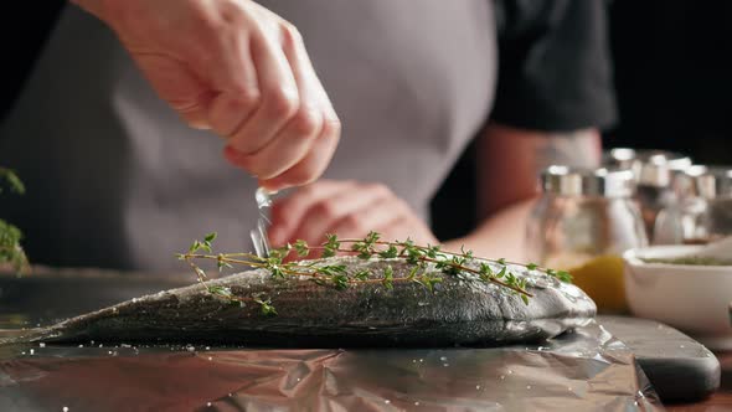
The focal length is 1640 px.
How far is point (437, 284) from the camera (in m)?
0.749
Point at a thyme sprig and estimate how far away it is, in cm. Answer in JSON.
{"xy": [364, 251], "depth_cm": 76.0}
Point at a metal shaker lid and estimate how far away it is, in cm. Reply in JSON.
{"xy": [588, 181], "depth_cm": 93.5}
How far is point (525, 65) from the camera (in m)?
1.409
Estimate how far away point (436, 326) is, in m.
0.739
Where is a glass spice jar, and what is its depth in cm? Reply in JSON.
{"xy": [587, 228], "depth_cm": 96.2}
